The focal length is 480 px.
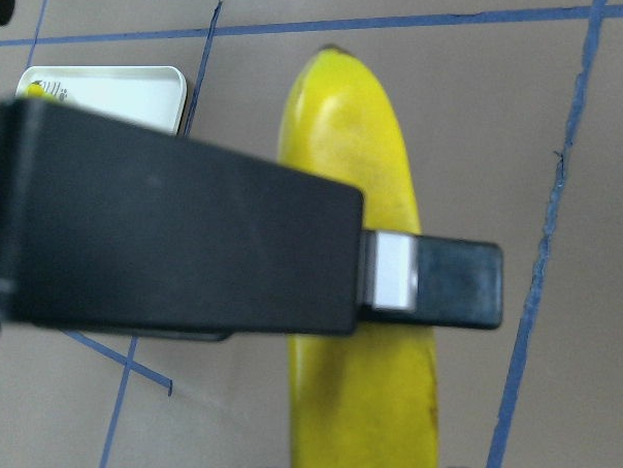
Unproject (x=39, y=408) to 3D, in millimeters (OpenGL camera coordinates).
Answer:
(-354, -228, -625)

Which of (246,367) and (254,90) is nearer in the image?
(246,367)

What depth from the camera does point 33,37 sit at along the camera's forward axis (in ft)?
2.555

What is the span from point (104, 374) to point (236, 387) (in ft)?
0.656

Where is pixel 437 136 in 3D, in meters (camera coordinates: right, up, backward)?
(0.106, 0.081, -0.399)

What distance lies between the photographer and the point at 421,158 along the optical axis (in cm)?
40.4

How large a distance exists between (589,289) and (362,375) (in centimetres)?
27.3

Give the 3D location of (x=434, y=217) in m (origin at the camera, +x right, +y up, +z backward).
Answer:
(0.101, 0.014, -0.390)

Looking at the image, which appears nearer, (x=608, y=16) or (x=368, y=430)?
(x=368, y=430)

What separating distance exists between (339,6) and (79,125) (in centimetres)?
46.1

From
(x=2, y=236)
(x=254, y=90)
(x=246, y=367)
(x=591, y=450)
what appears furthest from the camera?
(x=254, y=90)

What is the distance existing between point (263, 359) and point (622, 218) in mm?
319

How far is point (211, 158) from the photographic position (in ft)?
0.252

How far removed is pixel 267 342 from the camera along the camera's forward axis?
0.457 m

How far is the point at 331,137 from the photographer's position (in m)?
0.128

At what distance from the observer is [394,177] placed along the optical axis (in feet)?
0.432

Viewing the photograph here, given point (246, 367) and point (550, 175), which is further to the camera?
point (246, 367)

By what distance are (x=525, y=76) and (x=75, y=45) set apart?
25.08 inches

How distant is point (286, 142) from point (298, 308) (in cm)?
6.0

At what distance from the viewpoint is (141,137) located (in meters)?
0.070

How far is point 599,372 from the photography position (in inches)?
12.43

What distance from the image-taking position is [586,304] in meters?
0.326

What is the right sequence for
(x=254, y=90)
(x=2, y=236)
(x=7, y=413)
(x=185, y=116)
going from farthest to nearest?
(x=7, y=413) > (x=185, y=116) > (x=254, y=90) > (x=2, y=236)
